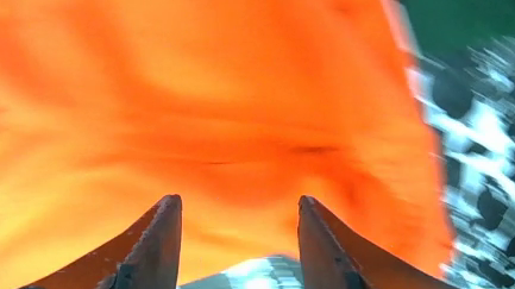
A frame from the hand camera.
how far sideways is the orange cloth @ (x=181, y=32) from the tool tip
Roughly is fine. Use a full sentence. The side-to-side move that centers the gripper on the orange cloth @ (x=181, y=32) is 1 inch to the left.
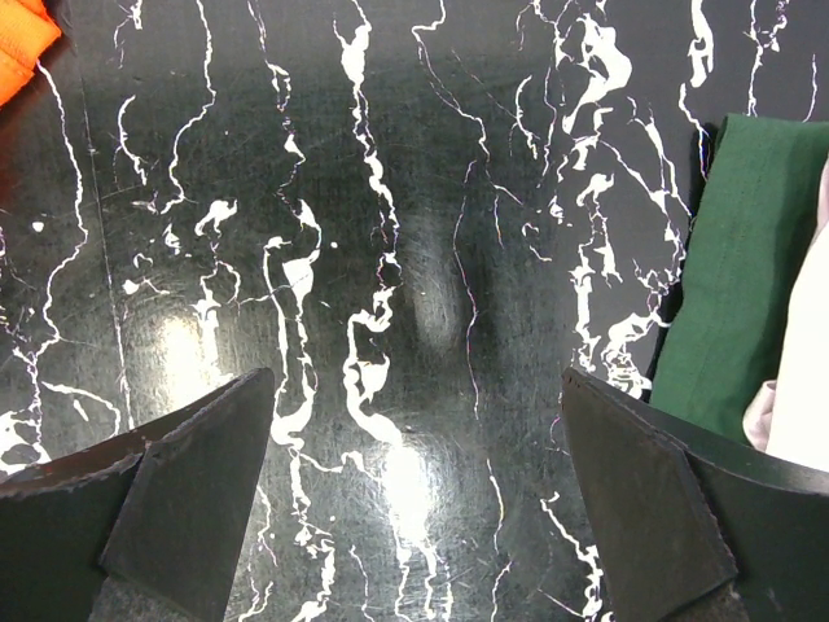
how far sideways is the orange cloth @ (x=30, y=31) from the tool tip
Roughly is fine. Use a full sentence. The side-to-side move that centers the gripper on the orange cloth @ (x=30, y=31) is 7 inches to the left.
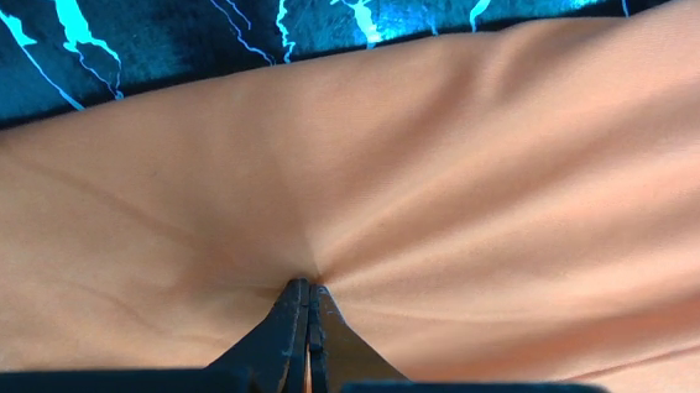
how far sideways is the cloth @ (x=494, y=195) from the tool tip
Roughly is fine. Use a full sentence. The side-to-side move that centers the gripper on the cloth @ (x=494, y=195) is 2 inches to the right.
